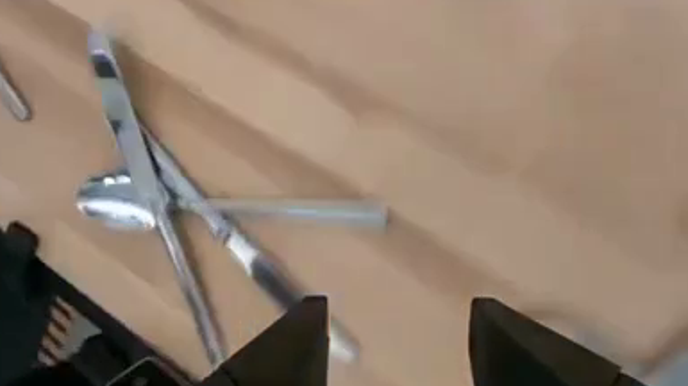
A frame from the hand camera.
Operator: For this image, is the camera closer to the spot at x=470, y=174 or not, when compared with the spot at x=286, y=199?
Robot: yes
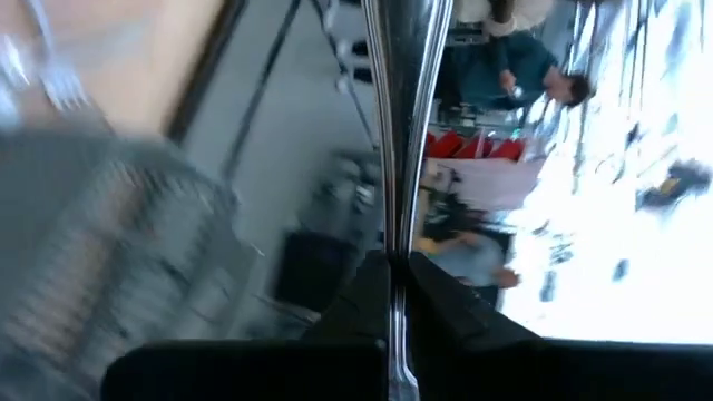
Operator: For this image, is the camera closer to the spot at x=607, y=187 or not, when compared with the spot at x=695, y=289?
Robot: no
